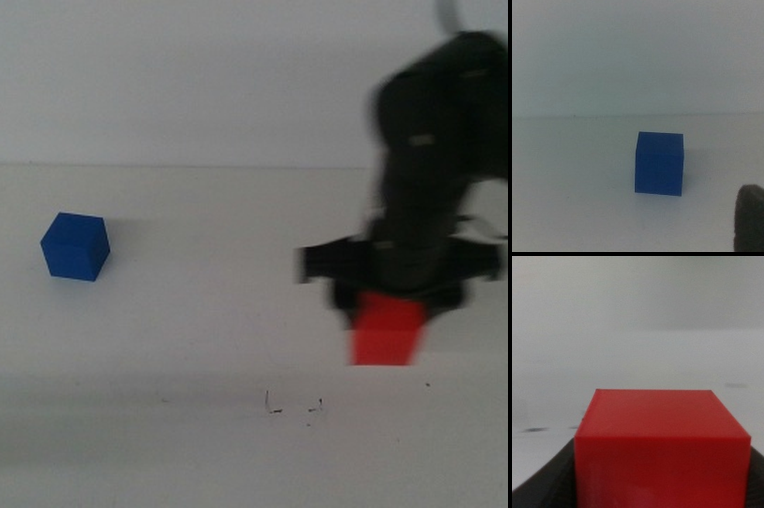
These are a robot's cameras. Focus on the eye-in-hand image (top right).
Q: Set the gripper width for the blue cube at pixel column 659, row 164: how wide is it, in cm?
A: 5.1 centimeters
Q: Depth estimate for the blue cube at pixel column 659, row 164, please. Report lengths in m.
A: 0.448 meters
